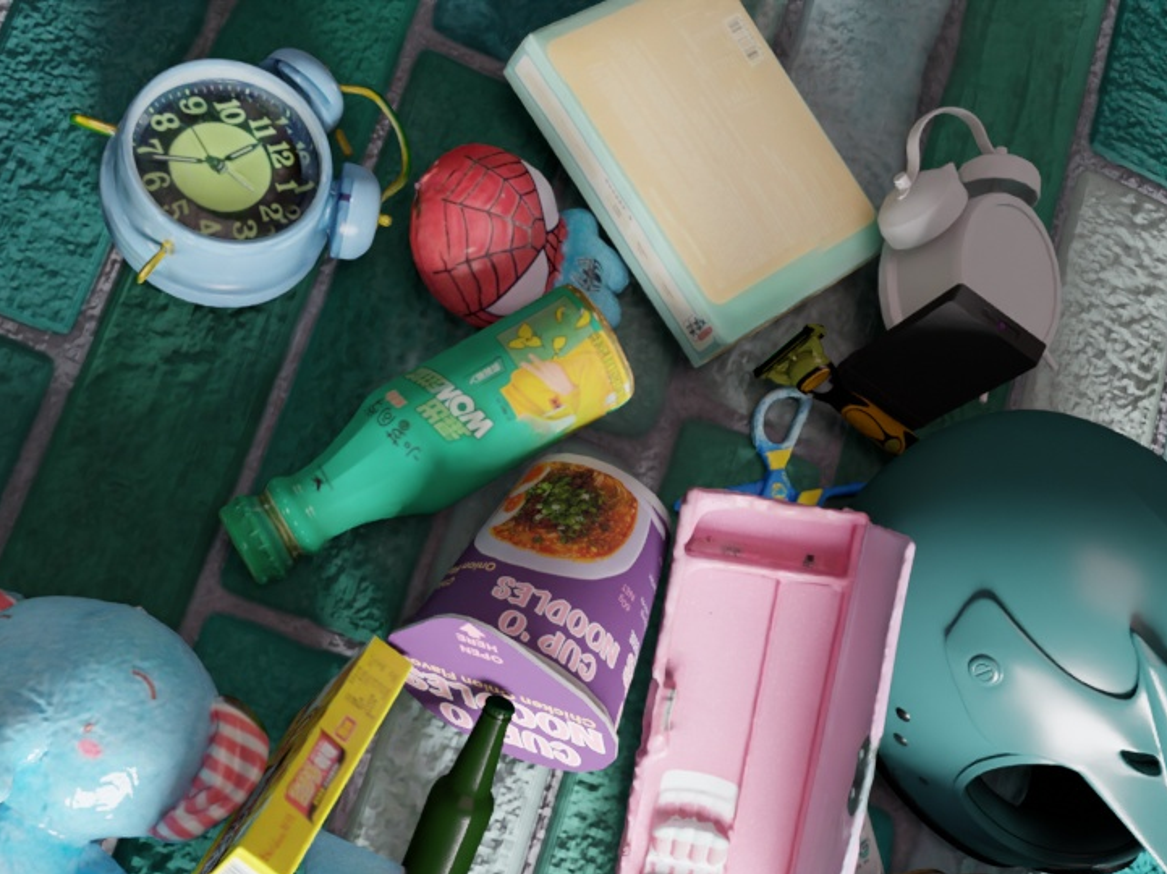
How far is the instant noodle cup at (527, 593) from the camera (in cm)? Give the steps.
Edges: (579, 454), (505, 753)
Actual size across the view ≈ 15.0 cm
Apparent size = √((579 - 505)² + (753 - 454)²) = 308 px
Focal length ≈ 1490 px
Depth = focal length × actual size / apparent size = 1490 × 15.0 / 308 = 72.6 cm
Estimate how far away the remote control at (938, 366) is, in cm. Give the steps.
Edges: (833, 379), (1044, 344)
Actual size across the view ≈ 11.4 cm
Apparent size = √((1044 - 833)² + (379 - 344)²) = 214 px
Depth = focal length × actual size / apparent size = 1490 × 11.4 / 214 = 79.4 cm
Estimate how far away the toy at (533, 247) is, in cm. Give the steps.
Edges: (414, 265), (625, 266)
Actual size across the view ≈ 11.1 cm
Apparent size = √((625 - 414)² + (266 - 265)²) = 211 px
Depth = focal length × actual size / apparent size = 1490 × 11.1 / 211 = 78.4 cm
